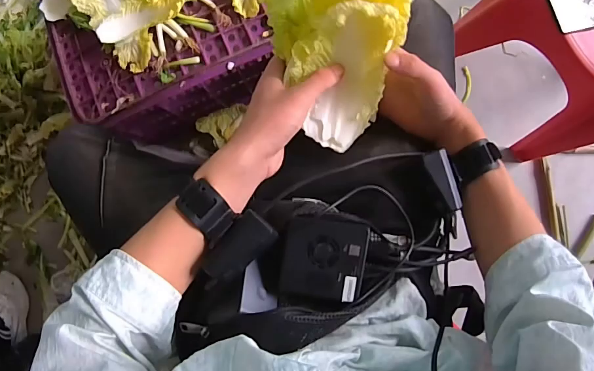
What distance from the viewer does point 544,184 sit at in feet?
3.17

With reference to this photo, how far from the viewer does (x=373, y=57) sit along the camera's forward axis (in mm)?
388

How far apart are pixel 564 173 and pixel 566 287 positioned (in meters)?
0.82

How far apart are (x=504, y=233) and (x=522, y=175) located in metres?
0.75

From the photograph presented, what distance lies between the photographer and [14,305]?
94.1 centimetres

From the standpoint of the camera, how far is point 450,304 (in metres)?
0.44

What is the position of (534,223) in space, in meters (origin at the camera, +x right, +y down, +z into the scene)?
(0.259, 0.044, 0.382)

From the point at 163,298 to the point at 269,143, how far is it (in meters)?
0.18

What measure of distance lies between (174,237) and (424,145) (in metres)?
0.29

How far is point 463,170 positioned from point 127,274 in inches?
13.86

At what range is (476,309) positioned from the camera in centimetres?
45.2

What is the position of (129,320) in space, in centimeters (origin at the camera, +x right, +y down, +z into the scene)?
(-14.5, 12.1, 31.8)

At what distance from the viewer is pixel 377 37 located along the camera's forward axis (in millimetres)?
375

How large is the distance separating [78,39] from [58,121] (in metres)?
0.42

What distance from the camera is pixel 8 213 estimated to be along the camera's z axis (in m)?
1.00

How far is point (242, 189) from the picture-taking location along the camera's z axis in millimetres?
379

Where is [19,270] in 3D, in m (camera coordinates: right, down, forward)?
(-0.837, 0.271, 0.998)

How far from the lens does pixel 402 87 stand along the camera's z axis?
1.437ft
